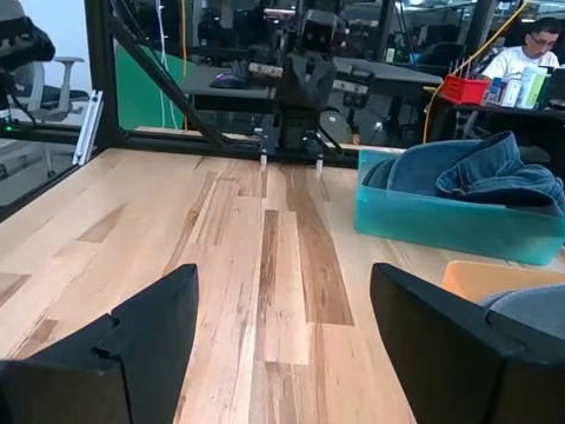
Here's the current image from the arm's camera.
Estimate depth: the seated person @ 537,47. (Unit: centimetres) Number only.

330.8

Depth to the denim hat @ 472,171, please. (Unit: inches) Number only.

21.5

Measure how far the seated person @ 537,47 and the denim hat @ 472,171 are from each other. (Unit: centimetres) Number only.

356.9

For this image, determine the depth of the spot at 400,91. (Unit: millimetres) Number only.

1197

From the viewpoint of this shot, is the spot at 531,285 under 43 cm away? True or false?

true

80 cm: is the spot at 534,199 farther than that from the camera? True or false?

false

